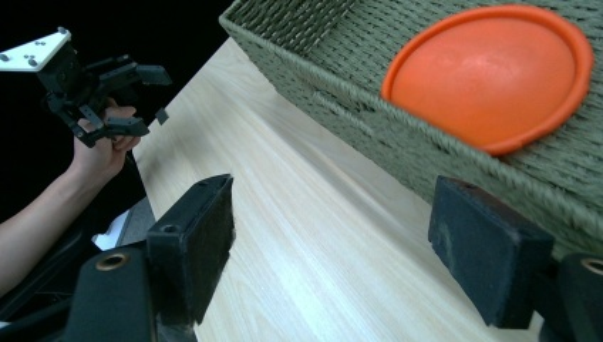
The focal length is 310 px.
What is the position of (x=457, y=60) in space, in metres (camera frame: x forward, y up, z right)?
(0.270, 0.097, 0.137)

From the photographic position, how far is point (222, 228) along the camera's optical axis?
0.088 metres

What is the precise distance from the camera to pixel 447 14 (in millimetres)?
321

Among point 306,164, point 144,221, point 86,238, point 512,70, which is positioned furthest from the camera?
point 144,221

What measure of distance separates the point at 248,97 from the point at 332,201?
0.234m

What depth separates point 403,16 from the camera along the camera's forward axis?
35.4 centimetres

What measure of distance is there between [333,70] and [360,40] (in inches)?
1.91

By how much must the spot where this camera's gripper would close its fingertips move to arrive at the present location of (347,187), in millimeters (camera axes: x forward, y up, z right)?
(184, -9, 36)

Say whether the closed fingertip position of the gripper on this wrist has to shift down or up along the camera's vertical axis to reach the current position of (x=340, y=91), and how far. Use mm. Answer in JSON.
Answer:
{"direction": "up", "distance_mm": 57}

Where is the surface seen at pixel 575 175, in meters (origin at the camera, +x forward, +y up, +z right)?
(0.205, -0.003, 0.183)

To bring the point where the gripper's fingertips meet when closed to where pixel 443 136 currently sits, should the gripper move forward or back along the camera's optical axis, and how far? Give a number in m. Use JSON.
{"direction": "forward", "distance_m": 0.030}

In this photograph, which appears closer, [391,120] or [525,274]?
[525,274]

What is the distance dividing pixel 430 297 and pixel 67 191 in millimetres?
476

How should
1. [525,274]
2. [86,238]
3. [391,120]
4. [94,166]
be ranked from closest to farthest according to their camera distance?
[525,274] < [391,120] < [94,166] < [86,238]

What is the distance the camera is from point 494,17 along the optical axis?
267mm

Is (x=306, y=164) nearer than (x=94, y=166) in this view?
Yes

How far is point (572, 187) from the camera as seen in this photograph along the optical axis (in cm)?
20.4

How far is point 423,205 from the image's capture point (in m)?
0.250

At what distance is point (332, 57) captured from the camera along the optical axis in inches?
15.19

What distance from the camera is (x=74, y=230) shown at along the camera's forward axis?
1.510 feet

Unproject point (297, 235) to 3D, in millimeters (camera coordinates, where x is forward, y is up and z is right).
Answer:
(302, -63, -3)

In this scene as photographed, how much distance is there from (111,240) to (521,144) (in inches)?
78.09

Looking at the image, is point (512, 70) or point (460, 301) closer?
point (460, 301)

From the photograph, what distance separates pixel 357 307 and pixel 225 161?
0.839 ft

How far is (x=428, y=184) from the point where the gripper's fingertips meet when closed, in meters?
0.123

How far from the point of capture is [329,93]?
22.7 cm

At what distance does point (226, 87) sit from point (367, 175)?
0.311 m
